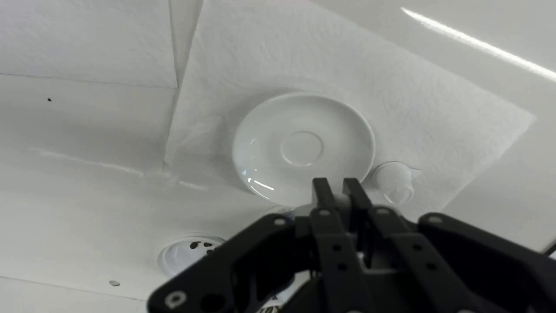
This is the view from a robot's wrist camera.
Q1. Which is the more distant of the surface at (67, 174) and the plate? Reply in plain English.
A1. The surface at (67, 174) is further away.

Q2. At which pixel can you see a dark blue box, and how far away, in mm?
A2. I can't answer that: there isn't a dark blue box in the photo.

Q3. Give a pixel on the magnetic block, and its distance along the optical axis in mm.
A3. I'd need a view that shows the magnetic block, and this one doesn't.

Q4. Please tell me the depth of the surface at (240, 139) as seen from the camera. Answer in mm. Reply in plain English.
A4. It's about 271 mm away.

